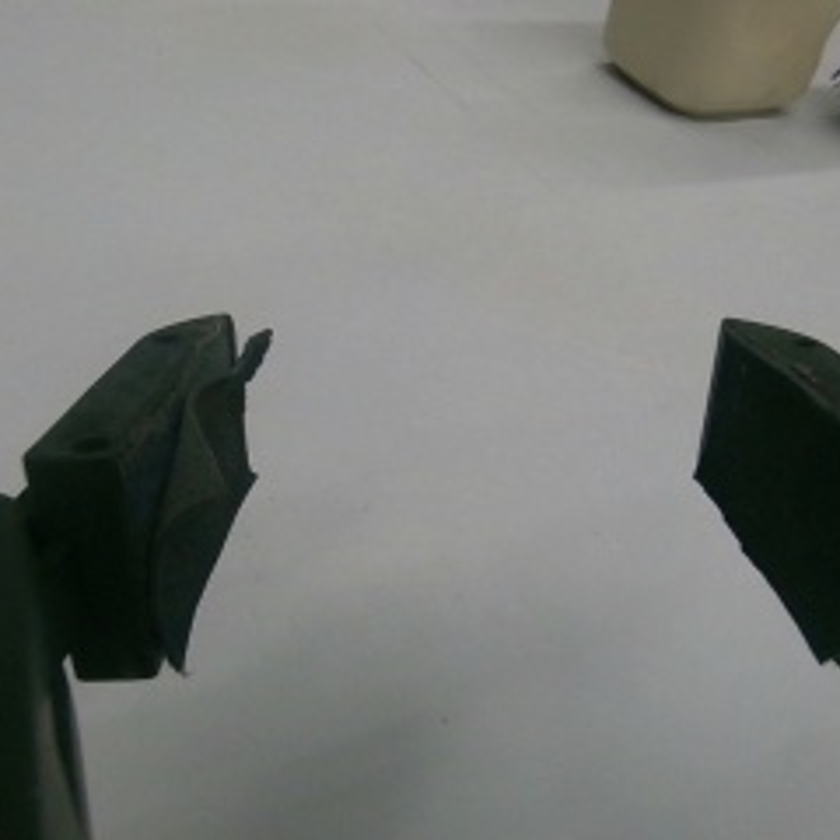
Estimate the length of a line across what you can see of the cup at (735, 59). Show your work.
True size ≈ 9.1 cm
Opposite edges: (610, 59), (820, 59)
Apparent size = 820 - 610 = 210 px
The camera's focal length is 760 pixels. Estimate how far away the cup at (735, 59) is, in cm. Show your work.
Depth = focal length * true size / apparent size = 760 * 9.1 / 210 = 32.9 cm
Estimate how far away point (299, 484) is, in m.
0.165
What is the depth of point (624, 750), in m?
0.132
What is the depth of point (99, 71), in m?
0.301
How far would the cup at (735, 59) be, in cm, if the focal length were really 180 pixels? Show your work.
Depth = focal length * true size / apparent size = 180 * 9.1 / 210 = 7.8 cm
